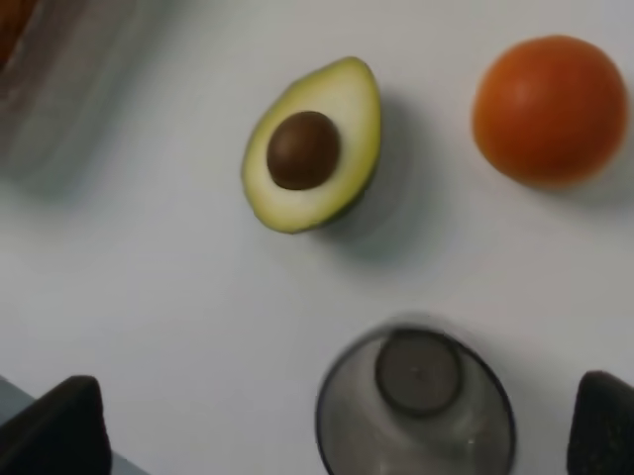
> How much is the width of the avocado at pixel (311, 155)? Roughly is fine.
approximately 83 millimetres
